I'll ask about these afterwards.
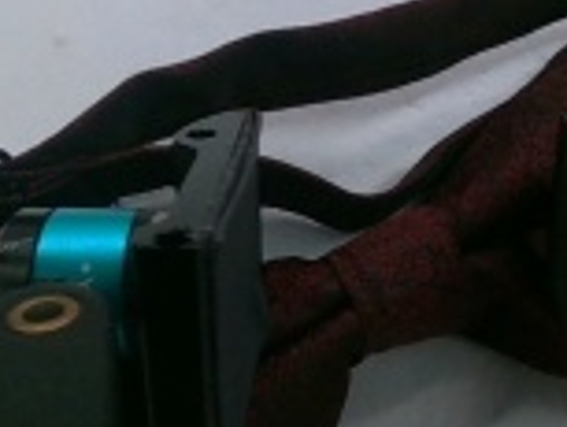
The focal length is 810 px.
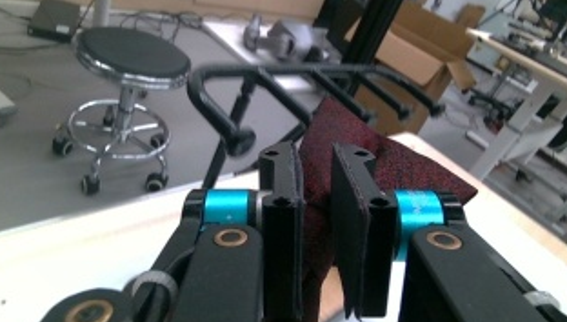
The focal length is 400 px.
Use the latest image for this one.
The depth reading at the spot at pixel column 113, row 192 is 123 cm.
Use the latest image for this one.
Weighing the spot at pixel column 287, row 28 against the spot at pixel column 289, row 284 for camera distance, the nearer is the spot at pixel column 289, row 284.
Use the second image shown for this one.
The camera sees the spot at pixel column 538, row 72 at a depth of 172 cm.
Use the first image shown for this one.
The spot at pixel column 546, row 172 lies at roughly 10 cm from the camera.
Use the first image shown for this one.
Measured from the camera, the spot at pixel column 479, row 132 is 11 cm away.
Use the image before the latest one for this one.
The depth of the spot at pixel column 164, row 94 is 12 cm.
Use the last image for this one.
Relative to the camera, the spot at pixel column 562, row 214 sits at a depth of 207 cm.
